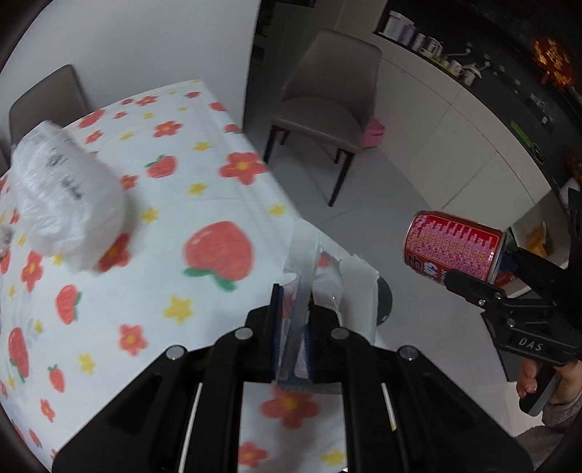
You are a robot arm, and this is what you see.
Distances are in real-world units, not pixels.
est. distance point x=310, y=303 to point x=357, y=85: 1252 mm.
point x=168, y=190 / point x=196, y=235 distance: 86 mm.
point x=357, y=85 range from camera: 964 mm.
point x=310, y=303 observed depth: 94 mm.
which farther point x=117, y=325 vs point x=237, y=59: Point x=237, y=59.
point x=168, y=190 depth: 265 mm.
